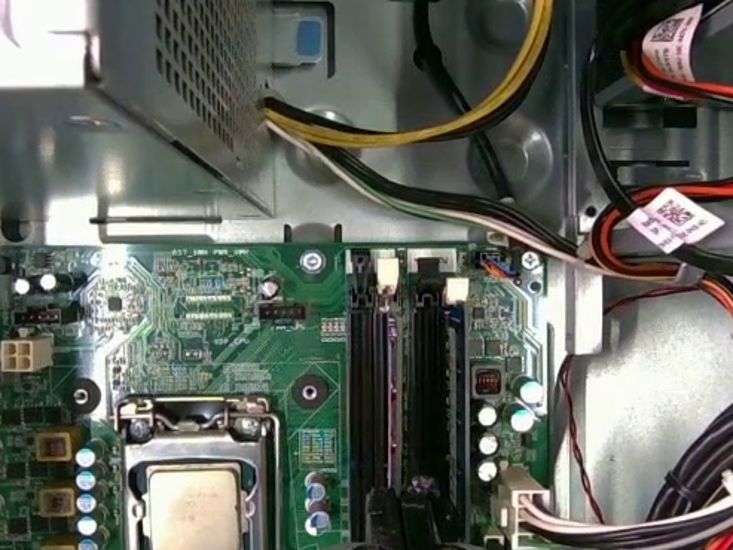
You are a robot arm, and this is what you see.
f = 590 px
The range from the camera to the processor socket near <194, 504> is 18.9 cm.
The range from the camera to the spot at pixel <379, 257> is 19.7 cm.
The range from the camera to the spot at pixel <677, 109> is 20.7 cm.
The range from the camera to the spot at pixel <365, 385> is 19.2 cm.
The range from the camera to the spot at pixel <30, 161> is 9.0 cm.
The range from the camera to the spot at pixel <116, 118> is 6.4 cm.
